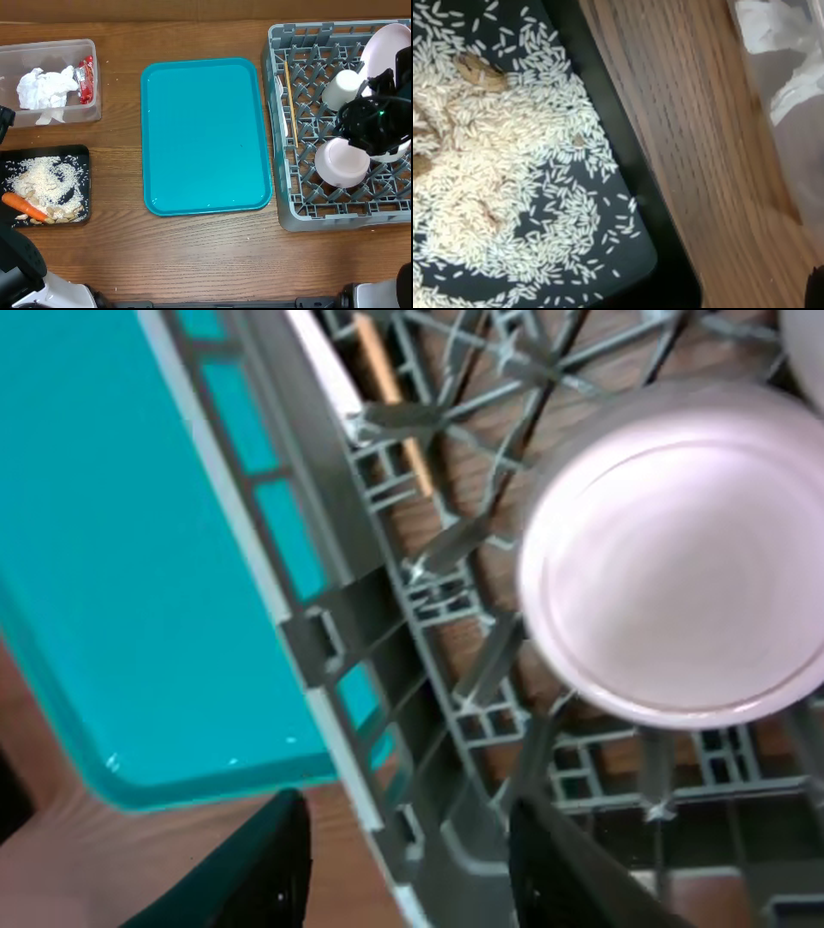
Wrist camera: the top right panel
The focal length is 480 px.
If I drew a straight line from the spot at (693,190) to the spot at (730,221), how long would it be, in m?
0.034m

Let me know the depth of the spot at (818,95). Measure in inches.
8.0in

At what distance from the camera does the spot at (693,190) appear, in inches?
11.2in

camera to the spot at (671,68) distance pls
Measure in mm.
254mm

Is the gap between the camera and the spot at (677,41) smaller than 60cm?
Yes

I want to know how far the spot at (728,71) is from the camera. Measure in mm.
264mm

